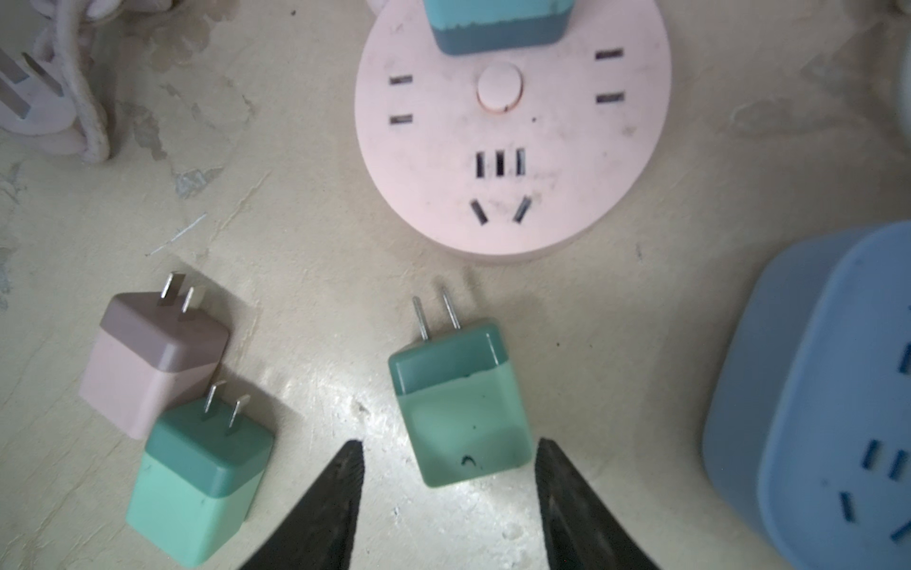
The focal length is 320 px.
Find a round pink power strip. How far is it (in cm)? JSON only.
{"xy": [507, 143], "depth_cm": 10.1}
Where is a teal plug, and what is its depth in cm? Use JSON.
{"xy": [207, 448], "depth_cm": 12.4}
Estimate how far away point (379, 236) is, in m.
0.139
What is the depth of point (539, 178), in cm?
9.9
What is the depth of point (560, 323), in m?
0.125
